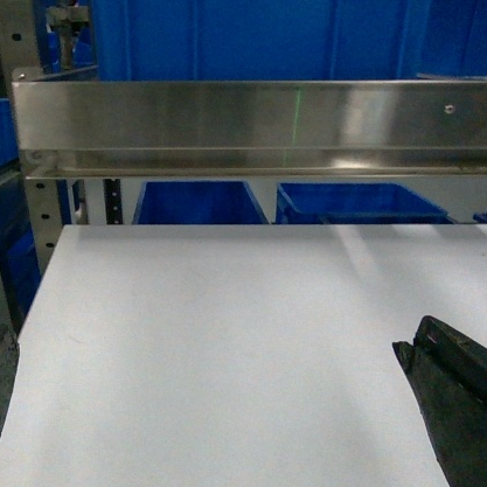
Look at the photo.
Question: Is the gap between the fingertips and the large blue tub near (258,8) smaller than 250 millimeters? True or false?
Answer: False

